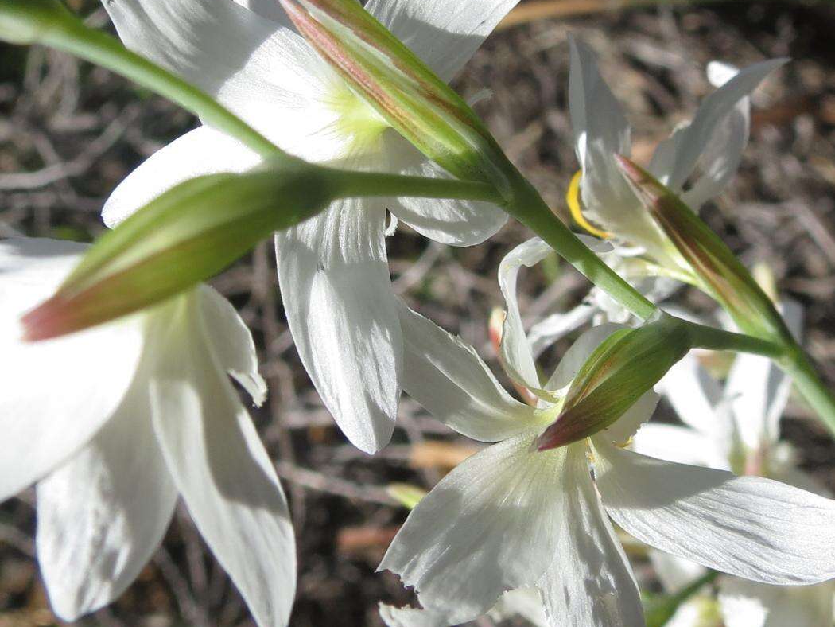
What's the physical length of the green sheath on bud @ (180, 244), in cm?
I'd guess 2.0 cm.
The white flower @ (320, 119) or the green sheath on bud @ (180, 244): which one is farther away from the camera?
The white flower is the farther one.
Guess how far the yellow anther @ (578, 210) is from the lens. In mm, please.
The depth is 131 mm.
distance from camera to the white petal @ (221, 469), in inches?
That's 3.5 in.
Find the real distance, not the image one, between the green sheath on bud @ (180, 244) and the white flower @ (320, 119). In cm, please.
It comes to 2.7 cm.
